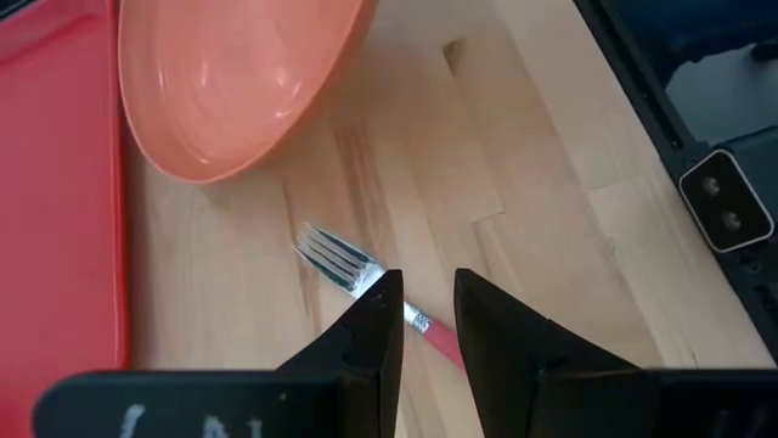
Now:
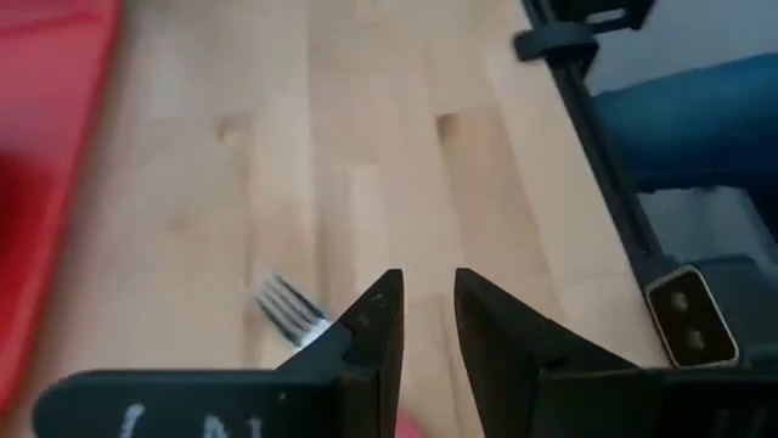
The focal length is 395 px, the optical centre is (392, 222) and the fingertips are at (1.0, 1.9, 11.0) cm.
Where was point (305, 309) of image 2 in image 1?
[351, 255]
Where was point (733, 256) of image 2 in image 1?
[767, 129]
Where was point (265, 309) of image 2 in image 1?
[313, 261]
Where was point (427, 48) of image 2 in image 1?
out of view
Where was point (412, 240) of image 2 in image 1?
[438, 173]
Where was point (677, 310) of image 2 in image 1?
[710, 195]
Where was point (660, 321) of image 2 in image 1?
[694, 208]
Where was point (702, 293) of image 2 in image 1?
[734, 175]
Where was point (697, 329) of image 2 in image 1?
[731, 210]
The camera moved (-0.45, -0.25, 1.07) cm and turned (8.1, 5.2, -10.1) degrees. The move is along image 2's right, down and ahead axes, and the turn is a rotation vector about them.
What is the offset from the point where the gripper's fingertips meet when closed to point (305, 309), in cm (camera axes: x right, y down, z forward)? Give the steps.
Same point in image 1: (351, 255)
Lens distortion: small
Without the rotation = (351, 255) rotated by (-8.1, -5.2, 10.1) degrees = (303, 302)
Parallax in y = 302 - 309 = -7 px, too small to triangulate
Estimated depth ~ 23.8 cm
Right of the camera = (x - centre x) * depth / focal length = (305 - 392) * 23.8 / 395 = -5.2 cm
Down from the camera = (y - centre y) * depth / focal length = (309 - 222) * 23.8 / 395 = 5.2 cm
From the fingertips = (right, down, depth) - fingertips = (-5.2, 5.2, 23.8) - (1.0, 1.9, 11.0) = (-6.2, 3.3, 12.8) cm
Between the fingers? no
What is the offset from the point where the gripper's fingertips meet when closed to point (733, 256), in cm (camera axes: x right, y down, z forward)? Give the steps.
Same point in image 1: (767, 129)
Lens distortion: small
Without the rotation = (767, 129) rotated by (-8.1, -5.2, 10.1) degrees = (705, 249)
Parallax in x = 705 - 733 = -28 px
Pixels from centre = 705 - 392 = 313 px
Depth = (focal length * move right - pixels from centre * move ahead) / parallax = (395 * (-0.45) - 313 * 1.07) / (-28) = (-177.75 - 334.91) / (-28) = -512.66 / (-28) = 18.3 cm
Right of the camera ~ 16.1 cm
Down from the camera ~ 1.6 cm
From the fingertips = (right, down, depth) - fingertips = (16.1, 1.6, 18.3) - (1.0, 1.9, 11.0) = (15.1, -0.3, 7.3) cm
Between the fingers? no
